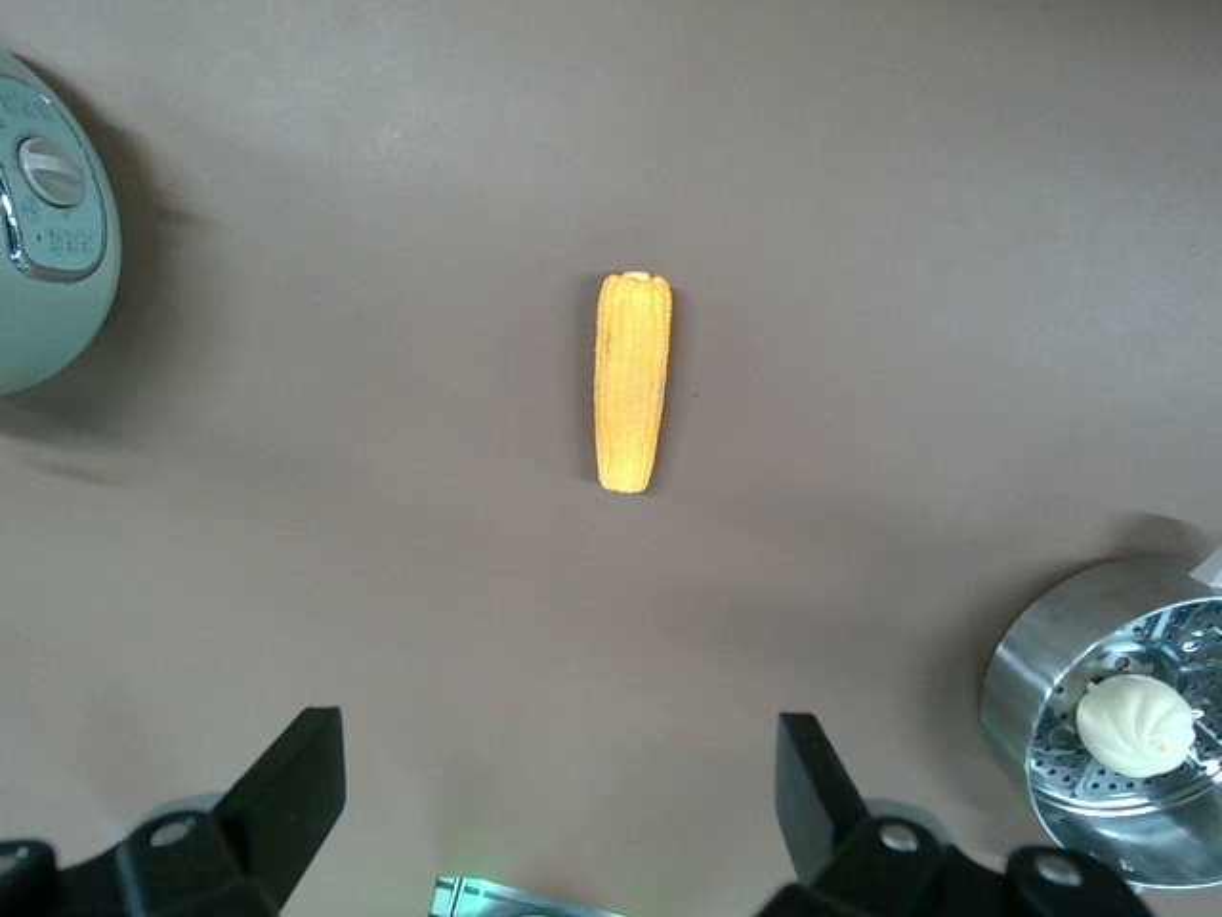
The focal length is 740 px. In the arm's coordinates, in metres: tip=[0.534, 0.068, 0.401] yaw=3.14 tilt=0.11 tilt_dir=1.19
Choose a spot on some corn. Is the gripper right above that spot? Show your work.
Corn: at (634, 300)
Spot straight below the gripper: (617, 431)
Offset right in the image ~ 0.014 m
Offset up in the image ~ 0.089 m
Image right, in the arm's axes = (cos(yaw), sin(yaw)) = (cos(3.14), sin(3.14)) = (-1.000, 0.002)
Image up, in the arm's axes = (-sin(yaw), cos(yaw)) = (-0.002, -1.000)
Move = offset right * image right + offset up * image up = 0.014 * (-1.000, 0.002) + 0.089 * (-0.002, -1.000) = (-0.014, -0.089) m
New position = tip + move = (0.534, 0.068) + (-0.014, -0.089) = (0.520, -0.021) m
Distance to move = sqrt((-0.014)**2 + (-0.089)**2) = 0.090 m
Lined up (within 0.02 m)? 0.090 >= 0.02, so no
